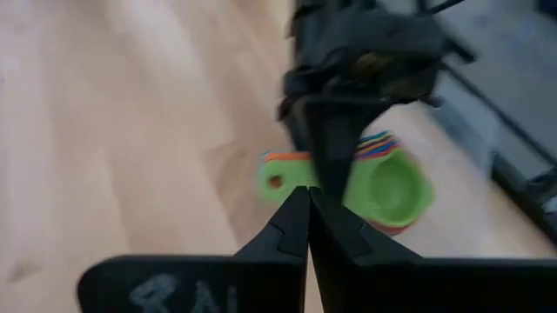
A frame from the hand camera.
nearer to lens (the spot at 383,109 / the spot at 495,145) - the spot at 383,109
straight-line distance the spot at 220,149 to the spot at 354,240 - 269 mm
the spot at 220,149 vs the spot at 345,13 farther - the spot at 220,149
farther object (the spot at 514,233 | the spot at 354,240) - the spot at 514,233
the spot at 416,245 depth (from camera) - 285 mm
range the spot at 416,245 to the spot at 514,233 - 114 mm
